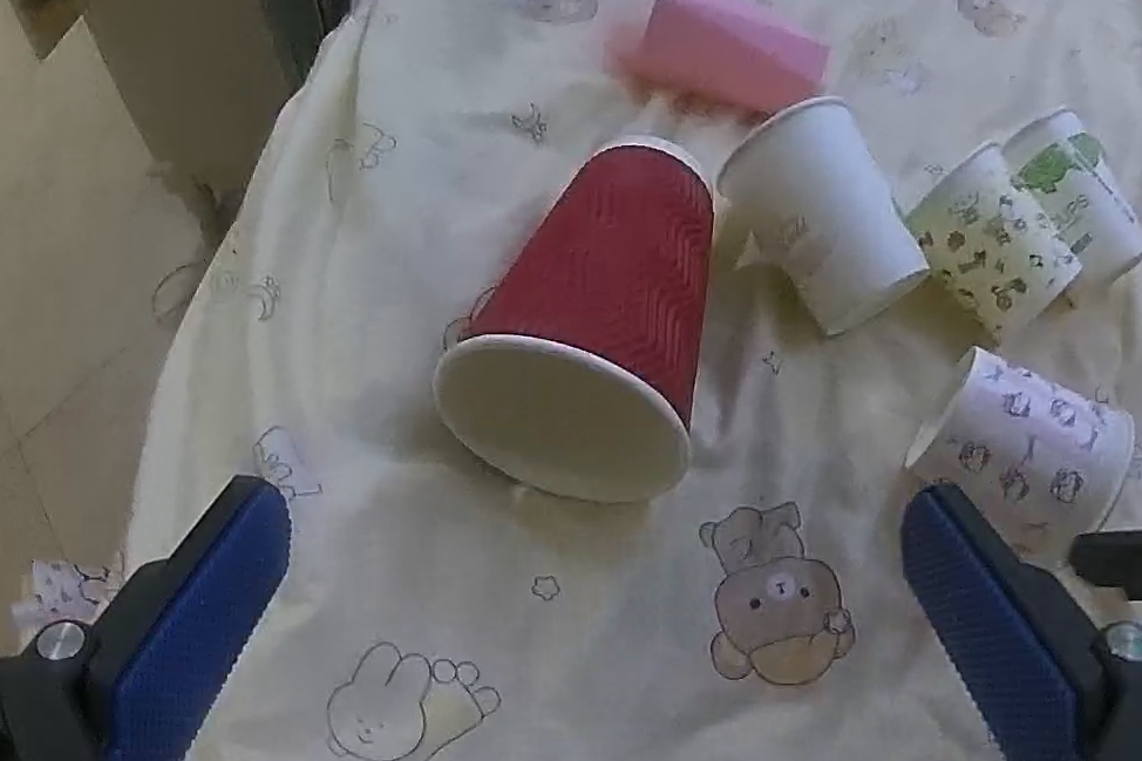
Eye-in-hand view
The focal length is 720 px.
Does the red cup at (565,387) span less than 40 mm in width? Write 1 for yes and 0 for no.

0

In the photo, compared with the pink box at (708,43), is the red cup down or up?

down

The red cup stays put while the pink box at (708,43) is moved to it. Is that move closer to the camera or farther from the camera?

closer

